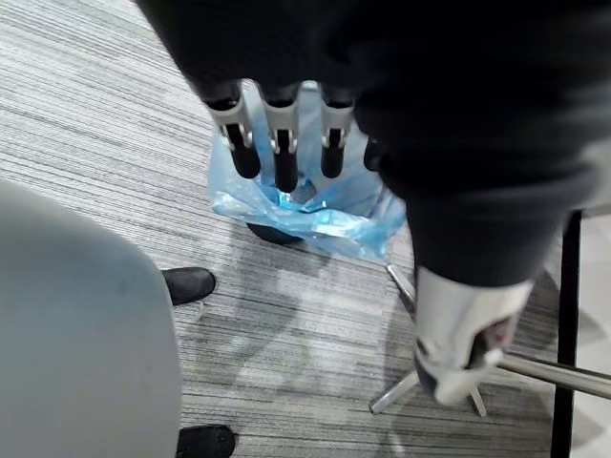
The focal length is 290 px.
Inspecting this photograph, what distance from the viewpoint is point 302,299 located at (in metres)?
0.606

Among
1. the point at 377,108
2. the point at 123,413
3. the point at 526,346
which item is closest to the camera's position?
the point at 377,108

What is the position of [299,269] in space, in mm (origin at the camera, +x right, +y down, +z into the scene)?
(-31, 69, 612)

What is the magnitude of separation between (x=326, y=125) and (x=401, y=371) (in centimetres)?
67.0

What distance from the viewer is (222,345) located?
0.539m

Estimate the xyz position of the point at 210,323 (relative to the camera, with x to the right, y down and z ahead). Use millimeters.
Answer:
(-193, 162, 536)

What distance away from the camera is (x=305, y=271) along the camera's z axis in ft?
2.025

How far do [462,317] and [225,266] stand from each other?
1.760 ft

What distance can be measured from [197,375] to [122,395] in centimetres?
44.1

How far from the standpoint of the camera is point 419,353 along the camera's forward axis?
77mm

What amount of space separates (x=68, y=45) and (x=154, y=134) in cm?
21.3

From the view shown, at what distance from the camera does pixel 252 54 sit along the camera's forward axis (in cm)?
6.1

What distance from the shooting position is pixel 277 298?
58.7cm

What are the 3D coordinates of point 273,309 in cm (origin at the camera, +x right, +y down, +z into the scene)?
(-8.2, 14.7, 58.2)

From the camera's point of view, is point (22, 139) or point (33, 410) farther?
point (22, 139)

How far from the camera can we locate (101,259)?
14.1cm

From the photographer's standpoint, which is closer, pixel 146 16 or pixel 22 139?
pixel 146 16

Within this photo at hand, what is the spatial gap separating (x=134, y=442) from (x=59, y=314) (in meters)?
0.071

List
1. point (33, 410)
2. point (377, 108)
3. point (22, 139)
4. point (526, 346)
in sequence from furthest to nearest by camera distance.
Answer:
point (526, 346) → point (22, 139) → point (33, 410) → point (377, 108)

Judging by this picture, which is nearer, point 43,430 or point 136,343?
point 43,430

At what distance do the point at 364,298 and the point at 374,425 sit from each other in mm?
274

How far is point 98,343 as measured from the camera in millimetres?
126

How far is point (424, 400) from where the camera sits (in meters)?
0.674
